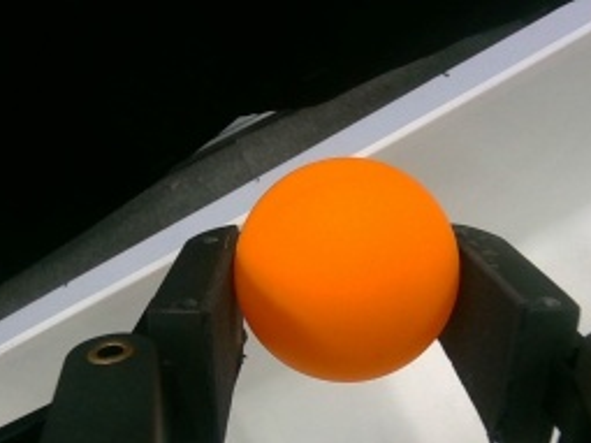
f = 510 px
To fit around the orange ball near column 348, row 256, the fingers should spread 4.1 cm.
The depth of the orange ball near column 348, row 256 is 8.6 cm.
